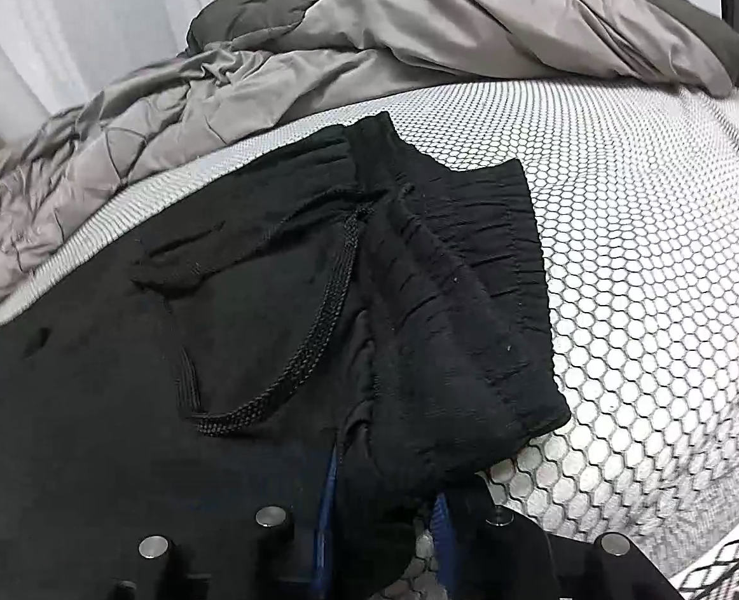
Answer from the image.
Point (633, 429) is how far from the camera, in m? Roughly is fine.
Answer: 0.11 m
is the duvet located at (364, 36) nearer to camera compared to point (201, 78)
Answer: Yes
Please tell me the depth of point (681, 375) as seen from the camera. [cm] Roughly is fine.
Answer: 12 cm
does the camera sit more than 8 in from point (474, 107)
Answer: Yes
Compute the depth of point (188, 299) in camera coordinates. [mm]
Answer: 201 mm
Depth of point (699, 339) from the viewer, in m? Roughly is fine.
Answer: 0.13 m
